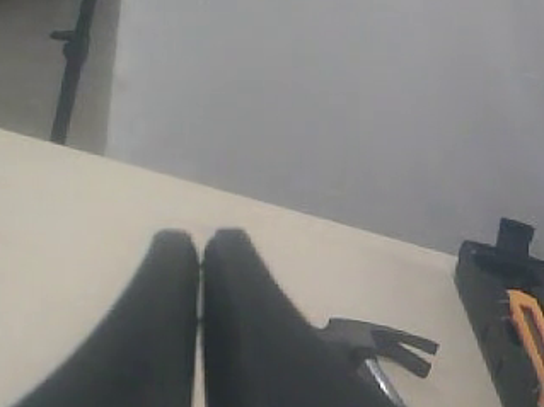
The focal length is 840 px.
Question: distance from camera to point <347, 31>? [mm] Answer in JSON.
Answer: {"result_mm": 875}

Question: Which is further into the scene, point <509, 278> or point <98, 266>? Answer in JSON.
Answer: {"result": "point <509, 278>"}

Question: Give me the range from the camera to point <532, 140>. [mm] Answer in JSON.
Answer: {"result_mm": 900}

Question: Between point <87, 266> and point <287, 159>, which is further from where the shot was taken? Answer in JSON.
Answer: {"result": "point <287, 159>"}

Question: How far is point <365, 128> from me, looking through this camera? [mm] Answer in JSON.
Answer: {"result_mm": 917}

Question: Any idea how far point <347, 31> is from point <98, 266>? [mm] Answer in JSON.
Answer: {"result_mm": 447}

